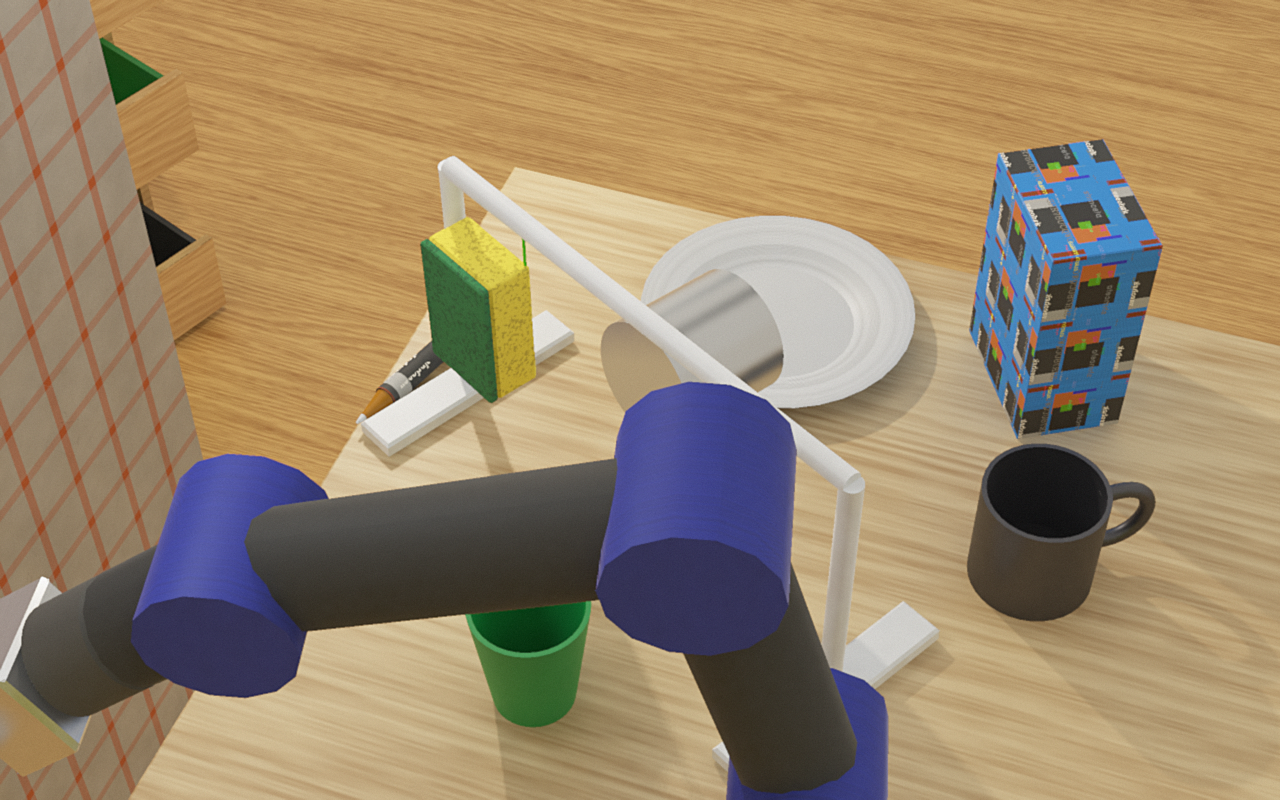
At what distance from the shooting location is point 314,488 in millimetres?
959

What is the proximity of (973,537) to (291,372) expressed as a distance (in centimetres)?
145.2

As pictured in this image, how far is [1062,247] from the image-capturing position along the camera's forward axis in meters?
1.216

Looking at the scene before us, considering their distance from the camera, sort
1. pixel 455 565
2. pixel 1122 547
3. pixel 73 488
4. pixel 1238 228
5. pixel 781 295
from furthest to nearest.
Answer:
pixel 1238 228 > pixel 73 488 > pixel 781 295 > pixel 1122 547 > pixel 455 565

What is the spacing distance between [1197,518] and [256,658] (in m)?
0.643

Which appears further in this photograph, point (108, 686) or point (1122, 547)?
point (1122, 547)

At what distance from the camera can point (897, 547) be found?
4.149ft

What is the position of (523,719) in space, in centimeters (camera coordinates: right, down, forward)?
(-6.8, 18.6, 116.7)

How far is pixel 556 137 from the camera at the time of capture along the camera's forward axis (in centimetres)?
283.5

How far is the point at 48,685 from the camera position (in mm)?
964

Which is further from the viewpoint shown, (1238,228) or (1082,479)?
(1238,228)

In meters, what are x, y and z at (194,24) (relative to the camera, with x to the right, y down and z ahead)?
(-0.672, -0.566, 3.019)

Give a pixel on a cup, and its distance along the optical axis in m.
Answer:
(535, 675), 1.122 m

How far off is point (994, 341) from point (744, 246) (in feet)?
0.664

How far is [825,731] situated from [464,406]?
487mm

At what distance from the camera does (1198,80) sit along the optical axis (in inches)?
114.85

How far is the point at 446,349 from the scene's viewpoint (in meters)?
1.272

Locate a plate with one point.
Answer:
[809, 298]

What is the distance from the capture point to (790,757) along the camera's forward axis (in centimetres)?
92.3
